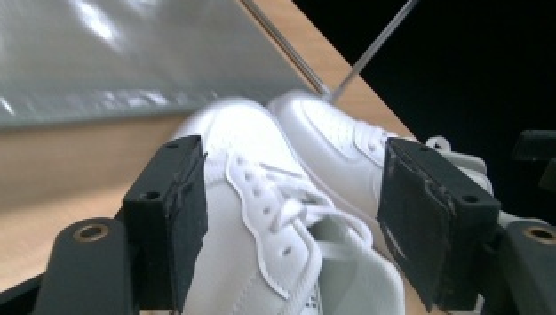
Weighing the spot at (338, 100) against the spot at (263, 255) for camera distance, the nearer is the spot at (263, 255).
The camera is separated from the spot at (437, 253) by 3 inches.
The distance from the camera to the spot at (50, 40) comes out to 11 inches.
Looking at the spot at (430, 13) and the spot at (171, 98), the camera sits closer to the spot at (171, 98).
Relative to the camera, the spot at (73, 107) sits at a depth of 10 inches.
